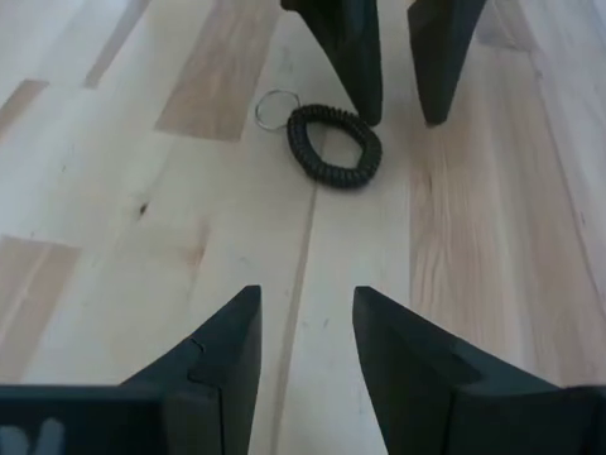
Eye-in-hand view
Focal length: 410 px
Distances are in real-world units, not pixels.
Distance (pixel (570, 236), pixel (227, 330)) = 18 cm
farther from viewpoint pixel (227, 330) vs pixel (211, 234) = pixel (211, 234)
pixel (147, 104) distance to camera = 22 cm
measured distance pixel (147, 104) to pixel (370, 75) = 12 cm
